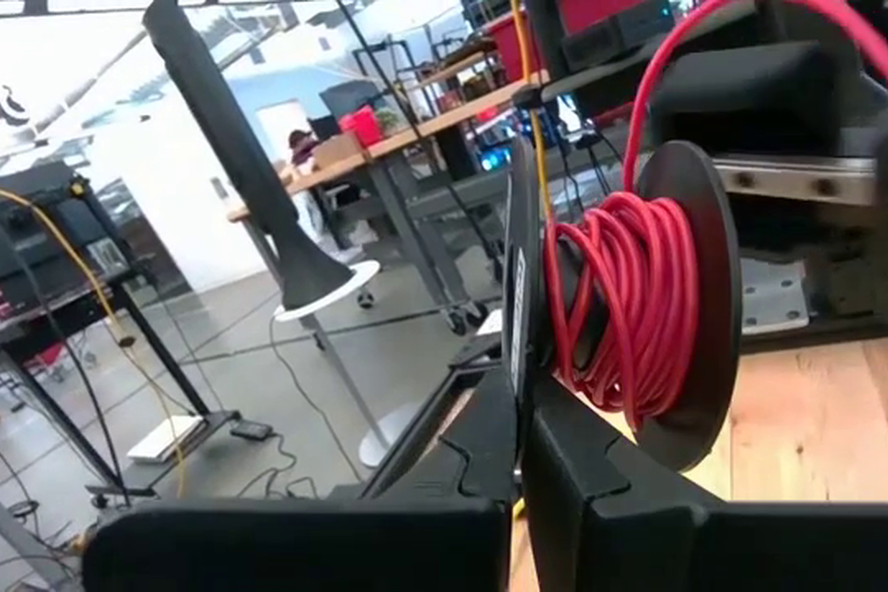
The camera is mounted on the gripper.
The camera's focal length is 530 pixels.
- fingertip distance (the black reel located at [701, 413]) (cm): 3.7
